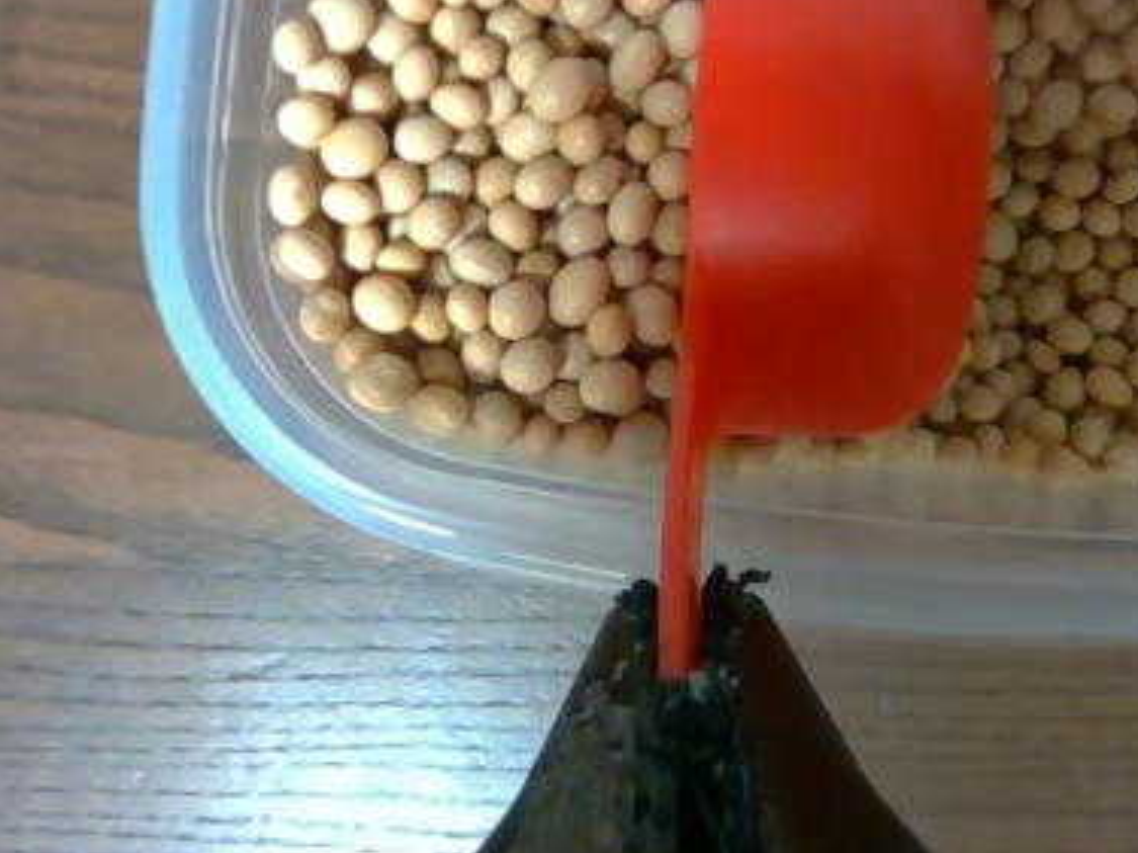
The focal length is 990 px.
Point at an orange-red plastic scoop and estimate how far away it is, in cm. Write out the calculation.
Location: (842, 141)
Edge pixels: (687, 289), (969, 310)
Size in the image = sqrt((969 - 687)^2 + (310 - 289)^2) = 283 px
Physical size: about 3.0 cm
Depth = focal length * physical size / size in the image = 990 * 3.0 / 283 = 10.5 cm
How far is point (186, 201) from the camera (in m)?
0.107
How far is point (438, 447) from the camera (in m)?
0.116
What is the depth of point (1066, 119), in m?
0.139
